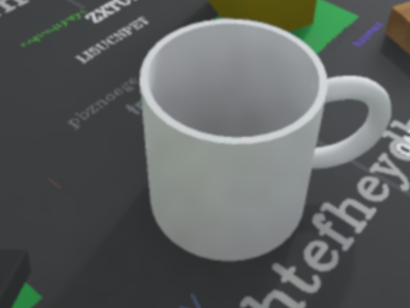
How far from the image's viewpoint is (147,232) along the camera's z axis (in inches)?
11.04

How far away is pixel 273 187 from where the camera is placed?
0.237m

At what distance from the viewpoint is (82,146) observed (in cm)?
31.5

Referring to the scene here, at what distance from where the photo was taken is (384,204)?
0.291m

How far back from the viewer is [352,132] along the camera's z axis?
0.322 meters

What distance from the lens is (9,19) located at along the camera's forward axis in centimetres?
38.8
